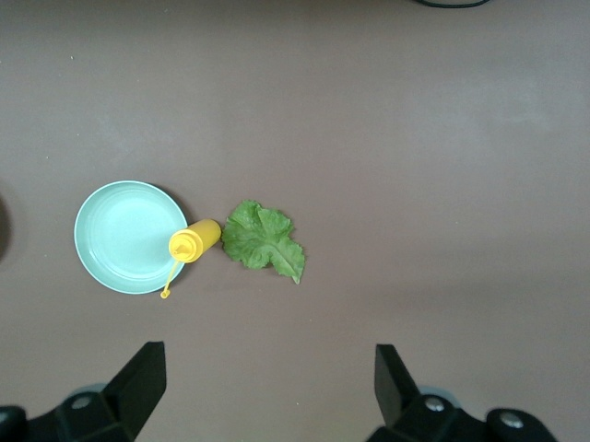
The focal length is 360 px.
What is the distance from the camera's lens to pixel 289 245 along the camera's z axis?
0.628 metres

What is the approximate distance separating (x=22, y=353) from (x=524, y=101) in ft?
3.324

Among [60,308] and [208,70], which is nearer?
[208,70]

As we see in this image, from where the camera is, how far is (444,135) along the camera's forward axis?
0.608 metres

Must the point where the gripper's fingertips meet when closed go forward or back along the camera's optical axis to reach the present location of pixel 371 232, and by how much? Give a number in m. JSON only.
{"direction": "forward", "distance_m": 0.468}

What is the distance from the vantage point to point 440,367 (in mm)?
668

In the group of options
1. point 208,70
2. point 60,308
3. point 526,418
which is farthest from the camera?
point 60,308

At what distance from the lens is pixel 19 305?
65.4cm

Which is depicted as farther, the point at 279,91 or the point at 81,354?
the point at 81,354

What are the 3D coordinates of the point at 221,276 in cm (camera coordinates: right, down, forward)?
(-13.7, 9.8, 64.5)

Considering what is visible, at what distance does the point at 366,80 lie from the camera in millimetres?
595

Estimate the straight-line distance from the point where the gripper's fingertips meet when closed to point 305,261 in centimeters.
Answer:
47.7

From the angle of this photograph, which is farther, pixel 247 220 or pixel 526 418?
pixel 247 220

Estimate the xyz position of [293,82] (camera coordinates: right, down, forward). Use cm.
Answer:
(-0.6, -23.5, 59.6)

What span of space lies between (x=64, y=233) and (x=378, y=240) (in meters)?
0.563

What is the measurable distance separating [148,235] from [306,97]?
0.364 m

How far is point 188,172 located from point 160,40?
222 millimetres

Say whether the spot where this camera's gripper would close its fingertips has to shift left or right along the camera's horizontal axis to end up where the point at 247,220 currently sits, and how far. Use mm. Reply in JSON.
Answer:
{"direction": "left", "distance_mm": 75}

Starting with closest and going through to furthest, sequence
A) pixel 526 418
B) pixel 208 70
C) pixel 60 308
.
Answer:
pixel 526 418, pixel 208 70, pixel 60 308

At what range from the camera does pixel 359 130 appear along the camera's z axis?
0.607 m

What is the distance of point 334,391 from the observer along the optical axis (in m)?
0.676

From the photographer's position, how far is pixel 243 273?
0.644 m

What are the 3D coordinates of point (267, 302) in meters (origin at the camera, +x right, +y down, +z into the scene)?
(-0.054, 0.146, 0.651)

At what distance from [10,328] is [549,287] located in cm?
100.0

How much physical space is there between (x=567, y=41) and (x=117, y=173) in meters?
0.791

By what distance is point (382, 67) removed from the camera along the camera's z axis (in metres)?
0.592

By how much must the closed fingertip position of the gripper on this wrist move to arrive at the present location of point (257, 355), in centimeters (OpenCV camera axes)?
(-6.4, 19.0, 50.2)
